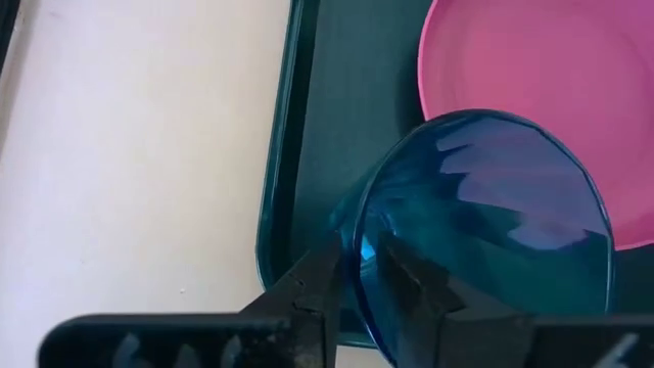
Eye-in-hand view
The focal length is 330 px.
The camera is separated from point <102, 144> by 279mm.
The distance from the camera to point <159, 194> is 275mm.
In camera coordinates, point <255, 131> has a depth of 283mm.
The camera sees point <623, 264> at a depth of 270mm.
